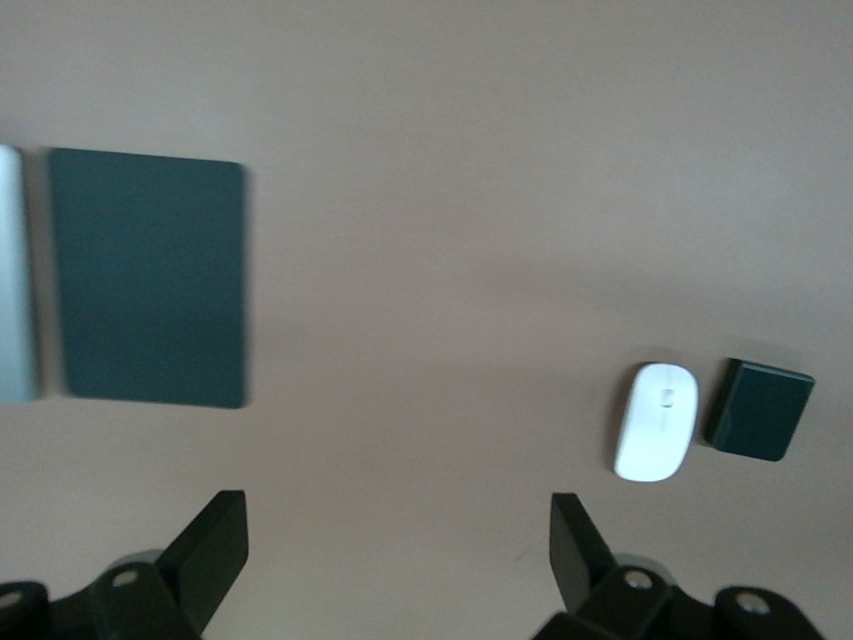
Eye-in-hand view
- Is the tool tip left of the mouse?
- yep
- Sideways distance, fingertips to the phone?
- 0.305 meters to the right
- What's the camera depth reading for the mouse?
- 0.445 meters
